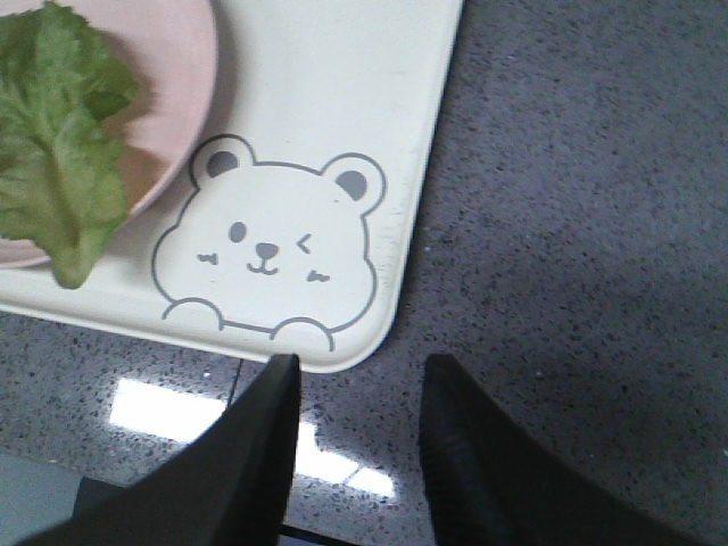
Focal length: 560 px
Give the horizontal offset in the image from the fingertips to the plate seen at x=165, y=40. (in centimeters) Count right as positive.
-10.8
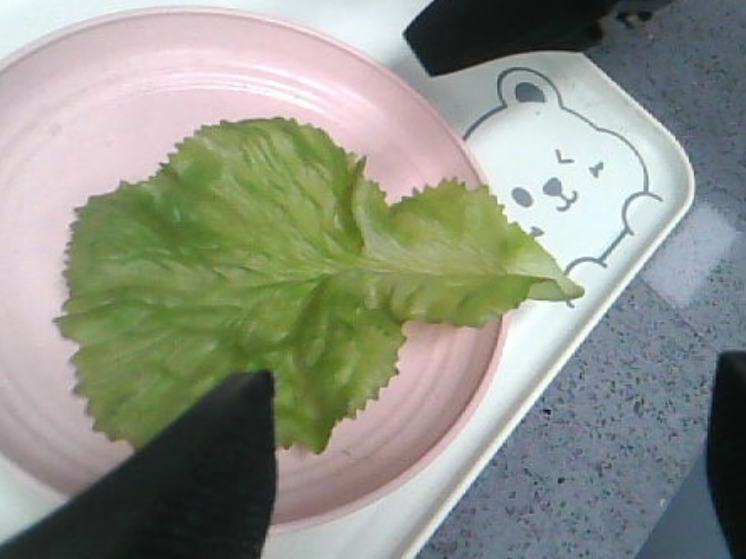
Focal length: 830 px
Give the horizontal offset in the image from the fingertips to the plate seen at x=83, y=113. (in centimeters) Positive means right.
-14.7
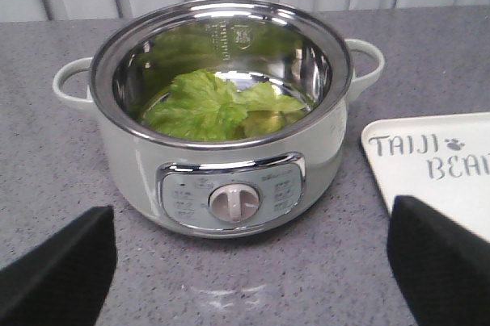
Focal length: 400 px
Give the horizontal offset in the image from the fingertips to the pot seen at x=239, y=187. (in centimeters) Positive means right.
-0.4
